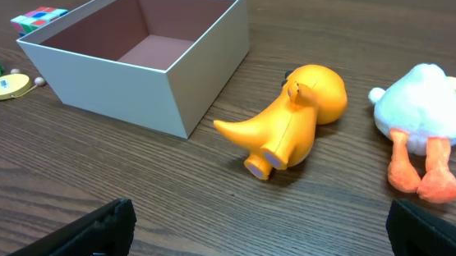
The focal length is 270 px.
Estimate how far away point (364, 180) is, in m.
0.255
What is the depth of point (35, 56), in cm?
29.0
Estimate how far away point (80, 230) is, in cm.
6.9
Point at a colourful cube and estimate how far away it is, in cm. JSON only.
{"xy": [26, 23], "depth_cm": 38.8}
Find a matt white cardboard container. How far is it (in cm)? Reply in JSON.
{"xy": [136, 57], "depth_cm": 41.5}
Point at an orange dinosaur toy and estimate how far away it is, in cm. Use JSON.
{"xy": [274, 134], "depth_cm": 23.0}
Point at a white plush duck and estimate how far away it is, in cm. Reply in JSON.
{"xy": [425, 119], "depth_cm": 23.9}
